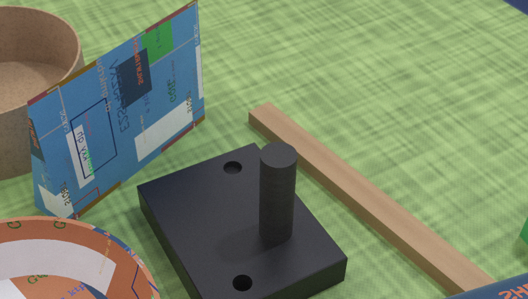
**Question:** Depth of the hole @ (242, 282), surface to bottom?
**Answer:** approximately 0.010 meters

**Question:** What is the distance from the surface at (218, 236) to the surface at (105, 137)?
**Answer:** approximately 0.072 meters

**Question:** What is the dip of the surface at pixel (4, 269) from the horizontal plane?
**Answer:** approximately 59 degrees

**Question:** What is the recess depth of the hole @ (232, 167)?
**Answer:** approximately 0.004 meters

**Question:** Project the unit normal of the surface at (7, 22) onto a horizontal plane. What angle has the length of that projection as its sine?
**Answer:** approximately 89 degrees

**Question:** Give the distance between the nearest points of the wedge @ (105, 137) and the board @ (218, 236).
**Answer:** approximately 0.019 meters

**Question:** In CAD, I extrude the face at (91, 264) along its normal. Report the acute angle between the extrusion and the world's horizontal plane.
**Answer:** approximately 30 degrees

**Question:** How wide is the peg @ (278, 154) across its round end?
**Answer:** approximately 0.015 meters

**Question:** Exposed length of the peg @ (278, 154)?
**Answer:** approximately 0.046 meters

